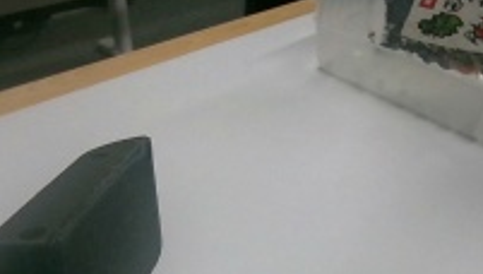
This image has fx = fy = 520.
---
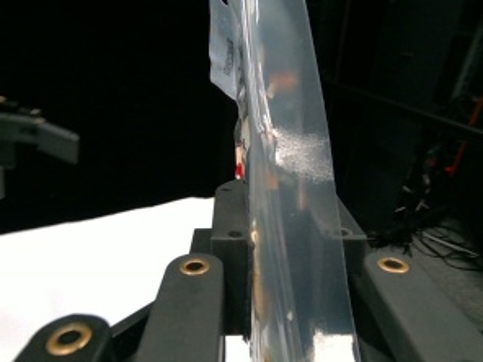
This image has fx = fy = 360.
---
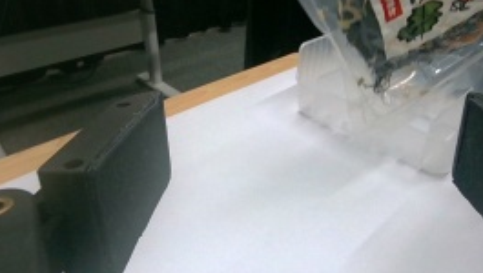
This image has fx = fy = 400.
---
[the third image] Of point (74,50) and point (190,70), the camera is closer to point (74,50).
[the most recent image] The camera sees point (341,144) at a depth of 0.47 m.
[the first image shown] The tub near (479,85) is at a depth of 0.39 m.
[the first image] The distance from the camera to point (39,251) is 0.07 m.
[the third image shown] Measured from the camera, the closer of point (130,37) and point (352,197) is point (352,197).
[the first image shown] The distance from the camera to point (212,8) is 2.42 m.
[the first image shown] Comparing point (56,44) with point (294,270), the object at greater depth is point (56,44).
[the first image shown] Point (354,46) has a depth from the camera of 0.47 m.
